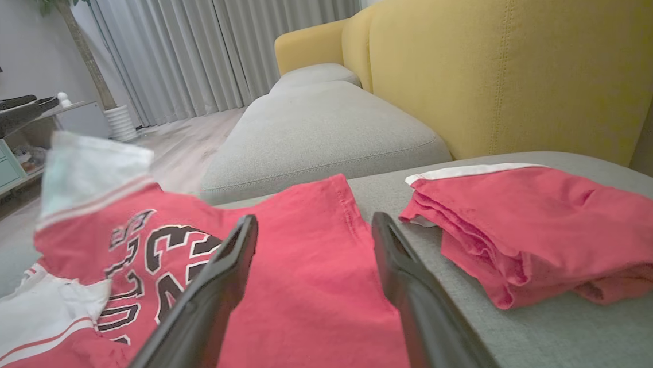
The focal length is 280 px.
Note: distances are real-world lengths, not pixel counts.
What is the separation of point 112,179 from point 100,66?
353.3 cm

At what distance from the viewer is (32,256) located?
0.352m

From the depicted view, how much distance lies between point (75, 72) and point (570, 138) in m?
3.705

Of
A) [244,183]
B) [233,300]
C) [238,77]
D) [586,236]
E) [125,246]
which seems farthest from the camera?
[238,77]

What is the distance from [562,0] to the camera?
416mm

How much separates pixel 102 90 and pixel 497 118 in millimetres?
3504

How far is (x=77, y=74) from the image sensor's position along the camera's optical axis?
263.4 cm

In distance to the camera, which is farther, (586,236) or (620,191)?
(620,191)

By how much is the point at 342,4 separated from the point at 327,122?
305.0 centimetres

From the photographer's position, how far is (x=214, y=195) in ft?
1.870

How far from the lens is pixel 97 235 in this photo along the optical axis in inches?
11.62

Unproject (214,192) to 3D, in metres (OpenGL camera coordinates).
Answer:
(-0.232, -0.018, -0.573)

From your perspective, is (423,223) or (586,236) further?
(423,223)

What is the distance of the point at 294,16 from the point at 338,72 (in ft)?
5.995

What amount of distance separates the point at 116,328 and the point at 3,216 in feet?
7.682

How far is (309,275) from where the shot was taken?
8.64 inches

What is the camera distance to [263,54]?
3328 millimetres

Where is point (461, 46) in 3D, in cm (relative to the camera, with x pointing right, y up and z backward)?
(25.0, 25.5, -55.0)

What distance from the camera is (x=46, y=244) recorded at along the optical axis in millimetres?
297

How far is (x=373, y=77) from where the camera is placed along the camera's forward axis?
1.443 metres

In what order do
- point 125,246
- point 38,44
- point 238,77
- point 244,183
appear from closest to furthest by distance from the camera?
1. point 125,246
2. point 244,183
3. point 38,44
4. point 238,77

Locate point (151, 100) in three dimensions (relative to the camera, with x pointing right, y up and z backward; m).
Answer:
(-2.165, 1.036, -3.422)

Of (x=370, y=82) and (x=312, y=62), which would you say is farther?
(x=312, y=62)
